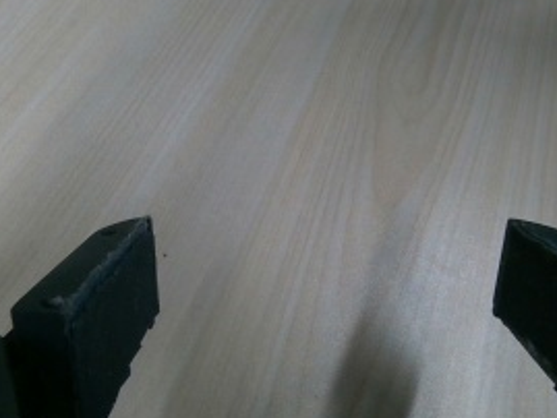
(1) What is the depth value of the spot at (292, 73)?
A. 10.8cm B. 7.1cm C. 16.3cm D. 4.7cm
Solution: C
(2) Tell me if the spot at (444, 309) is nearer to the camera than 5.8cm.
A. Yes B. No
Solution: B
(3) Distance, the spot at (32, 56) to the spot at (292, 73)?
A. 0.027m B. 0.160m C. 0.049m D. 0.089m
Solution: D
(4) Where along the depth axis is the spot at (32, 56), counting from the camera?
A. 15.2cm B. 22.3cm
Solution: A
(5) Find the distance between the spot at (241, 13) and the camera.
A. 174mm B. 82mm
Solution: A
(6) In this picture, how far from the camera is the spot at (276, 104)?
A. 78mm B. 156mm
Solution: B
